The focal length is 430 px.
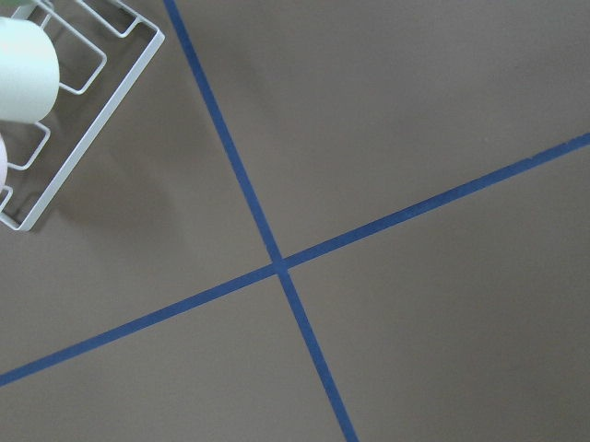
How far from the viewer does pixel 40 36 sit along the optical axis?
29.4cm

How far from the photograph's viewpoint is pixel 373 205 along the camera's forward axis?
1.234ft

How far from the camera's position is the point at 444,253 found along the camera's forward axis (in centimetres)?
36.8

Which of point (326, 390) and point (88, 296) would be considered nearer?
point (326, 390)

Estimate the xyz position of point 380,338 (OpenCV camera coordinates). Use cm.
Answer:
(7.3, 9.9, 36.8)

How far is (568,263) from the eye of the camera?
359 mm

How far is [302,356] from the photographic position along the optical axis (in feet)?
1.22

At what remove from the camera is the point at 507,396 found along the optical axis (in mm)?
356

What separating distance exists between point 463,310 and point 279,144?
0.21 metres

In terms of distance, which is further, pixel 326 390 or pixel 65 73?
pixel 65 73

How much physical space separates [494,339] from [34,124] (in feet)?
1.51

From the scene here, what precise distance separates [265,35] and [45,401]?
0.39 meters

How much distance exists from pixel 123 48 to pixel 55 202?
158 millimetres

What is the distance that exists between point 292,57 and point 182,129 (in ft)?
0.40

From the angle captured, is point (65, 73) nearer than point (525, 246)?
No

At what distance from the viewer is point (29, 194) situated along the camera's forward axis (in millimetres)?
404

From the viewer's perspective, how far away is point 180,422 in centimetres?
37.7

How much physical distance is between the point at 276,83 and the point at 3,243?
298 mm

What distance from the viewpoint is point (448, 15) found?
0.38 m

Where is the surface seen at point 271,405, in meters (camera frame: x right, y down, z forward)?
(-0.021, 0.158, 0.371)

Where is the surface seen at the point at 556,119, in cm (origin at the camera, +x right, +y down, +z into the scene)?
(22.5, -9.0, 36.8)
